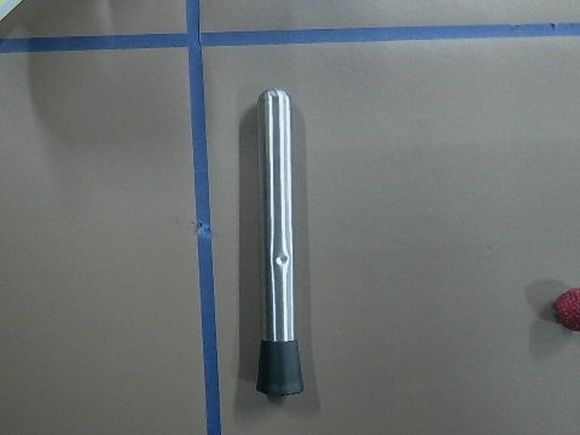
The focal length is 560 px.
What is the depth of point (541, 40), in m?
0.413
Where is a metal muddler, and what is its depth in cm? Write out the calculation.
Pixel: (278, 361)
Opposite edges: (279, 90), (279, 394)
Size in the image = 394 - 90 = 304 px
Actual size ~ 20.5 cm
Distance from the camera = focal length * actual size / size in the image = 560 * 20.5 / 304 = 37.8 cm
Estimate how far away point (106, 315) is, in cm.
39.1
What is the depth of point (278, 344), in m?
0.376
